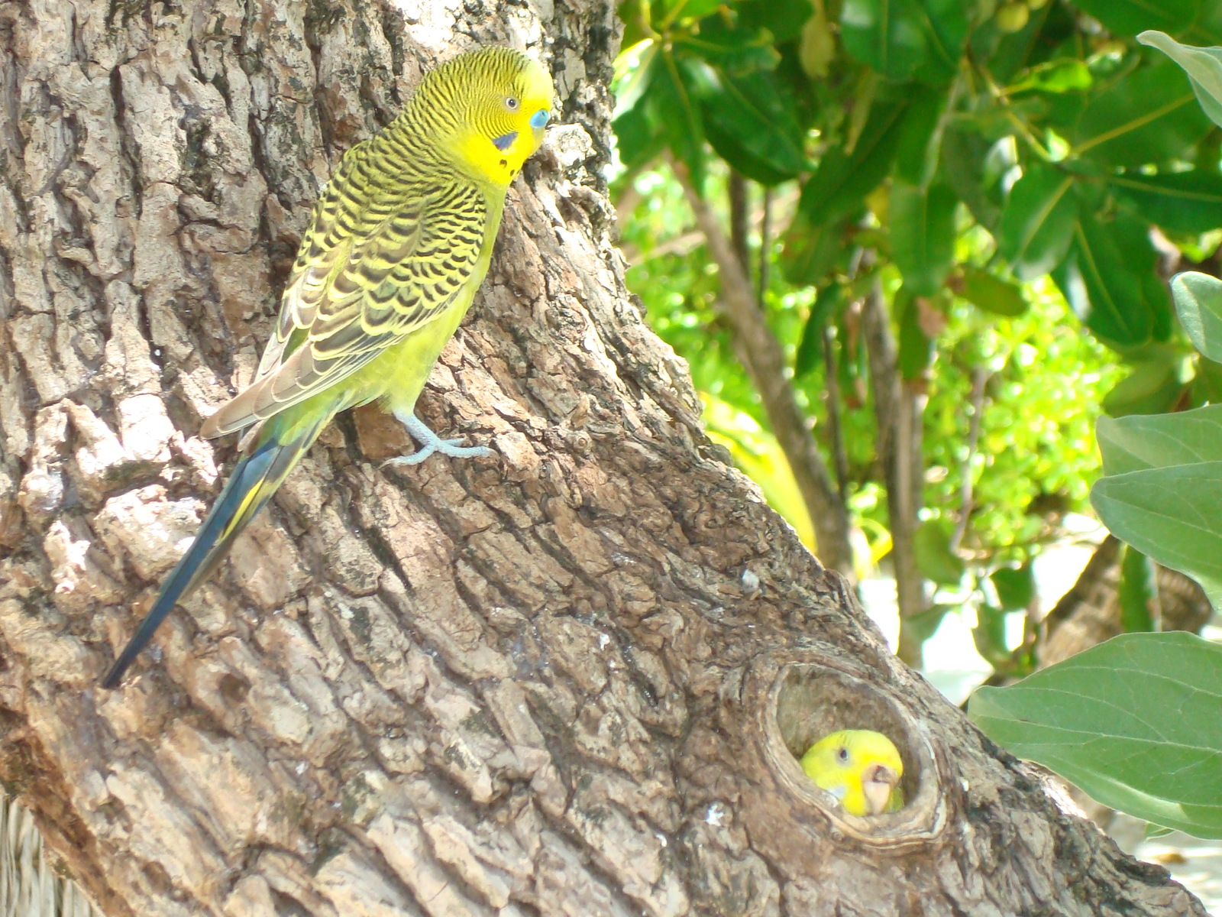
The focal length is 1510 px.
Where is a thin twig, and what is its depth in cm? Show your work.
Position in the image: (971, 456)
Edges: (953, 552), (981, 366)
Size in the image = sqrt((981 - 953)^2 + (552 - 366)^2) = 188 px
True size: about 10.1 cm
Distance from the camera = focal length * true size / size in the image = 1510 * 10.1 / 188 = 81.1 cm
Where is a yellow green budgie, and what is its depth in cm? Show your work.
Position in the image: (376, 287)
Edges: (113, 684), (518, 53)
Size in the image = sqrt((518 - 113)^2 + (684 - 53)^2) = 750 px
True size: about 20.2 cm
Distance from the camera = focal length * true size / size in the image = 1510 * 20.2 / 750 = 40.7 cm
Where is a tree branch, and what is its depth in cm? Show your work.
Position in the image: (773, 388)
Edges: (681, 164), (849, 578)
Size in the image = sqrt((849 - 681)^2 + (578 - 164)^2) = 447 px
True size: about 22.1 cm
Distance from the camera = focal length * true size / size in the image = 1510 * 22.1 / 447 = 74.7 cm
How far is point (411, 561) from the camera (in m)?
0.363
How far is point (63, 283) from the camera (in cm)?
38.1
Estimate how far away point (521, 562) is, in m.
0.368
